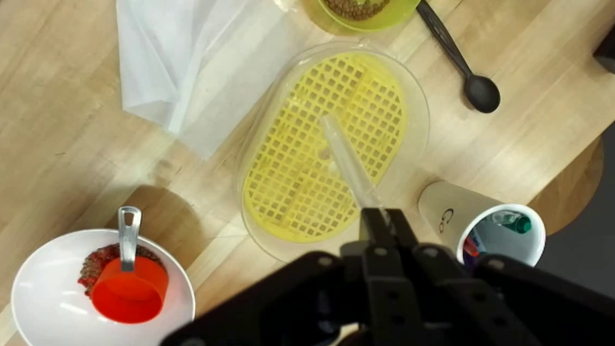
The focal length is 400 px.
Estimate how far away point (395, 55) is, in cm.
44.7
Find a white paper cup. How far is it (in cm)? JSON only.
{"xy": [454, 209], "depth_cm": 41.4}
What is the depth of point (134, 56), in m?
0.407
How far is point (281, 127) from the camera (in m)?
0.437
